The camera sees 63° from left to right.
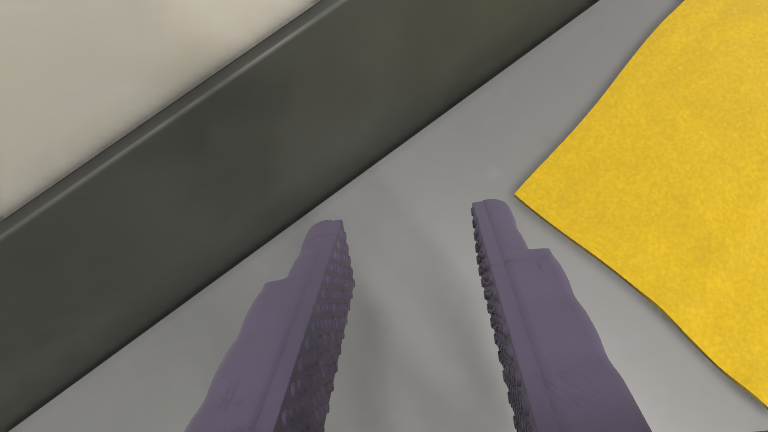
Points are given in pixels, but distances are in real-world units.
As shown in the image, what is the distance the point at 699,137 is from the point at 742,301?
100mm

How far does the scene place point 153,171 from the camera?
0.277 metres

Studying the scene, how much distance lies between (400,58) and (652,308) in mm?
197

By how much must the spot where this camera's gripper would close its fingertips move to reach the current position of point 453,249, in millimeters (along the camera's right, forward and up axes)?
(33, 173, -11)

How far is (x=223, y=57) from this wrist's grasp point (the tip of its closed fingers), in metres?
0.119

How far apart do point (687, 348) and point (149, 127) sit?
297 millimetres

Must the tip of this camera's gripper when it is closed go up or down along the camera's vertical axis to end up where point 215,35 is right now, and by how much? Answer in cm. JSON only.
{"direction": "up", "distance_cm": 8.0}

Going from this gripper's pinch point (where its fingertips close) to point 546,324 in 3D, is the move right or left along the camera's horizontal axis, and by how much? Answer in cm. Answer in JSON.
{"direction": "right", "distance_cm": 2.2}

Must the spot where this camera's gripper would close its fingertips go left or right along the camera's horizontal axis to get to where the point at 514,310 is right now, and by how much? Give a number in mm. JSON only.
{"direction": "right", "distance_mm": 18}

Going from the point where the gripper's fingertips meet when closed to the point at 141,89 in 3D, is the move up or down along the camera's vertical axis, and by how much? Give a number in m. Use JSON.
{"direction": "up", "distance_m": 0.059}

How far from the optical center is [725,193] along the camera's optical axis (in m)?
0.367

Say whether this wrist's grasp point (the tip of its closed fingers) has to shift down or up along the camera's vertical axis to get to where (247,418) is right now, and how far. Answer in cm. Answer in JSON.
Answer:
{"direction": "down", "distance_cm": 2.5}

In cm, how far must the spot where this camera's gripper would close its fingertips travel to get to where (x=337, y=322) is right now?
4.7

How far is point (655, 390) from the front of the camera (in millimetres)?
341

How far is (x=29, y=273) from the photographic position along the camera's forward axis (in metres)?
0.279

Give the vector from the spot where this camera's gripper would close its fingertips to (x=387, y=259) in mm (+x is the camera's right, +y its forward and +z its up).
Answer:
(-7, 176, -17)

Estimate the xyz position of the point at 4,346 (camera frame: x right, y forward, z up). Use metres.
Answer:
(-0.187, 0.311, -0.064)

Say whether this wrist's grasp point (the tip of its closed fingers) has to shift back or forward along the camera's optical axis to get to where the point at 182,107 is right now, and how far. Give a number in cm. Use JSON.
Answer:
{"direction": "forward", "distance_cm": 5.2}

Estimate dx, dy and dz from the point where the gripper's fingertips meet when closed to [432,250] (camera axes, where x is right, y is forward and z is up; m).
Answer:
(0.020, 0.174, -0.012)

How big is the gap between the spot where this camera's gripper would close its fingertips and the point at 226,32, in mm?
117
